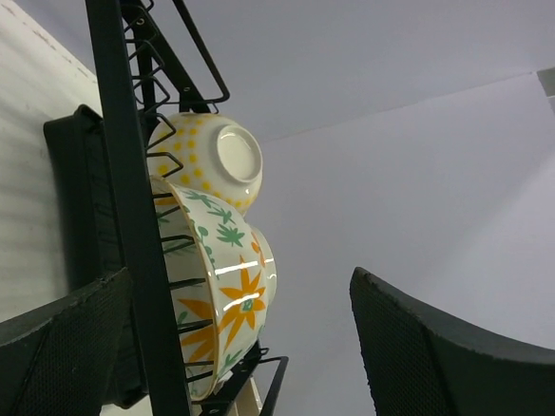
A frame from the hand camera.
Operator: The yellow patterned bowl at (220,154) — depth, in cm? Just the number.
Robot: 30.4
Operator: distance left right from fingers to the yellow patterned bowl at (220,154), in cm?
Robot: left 2.1
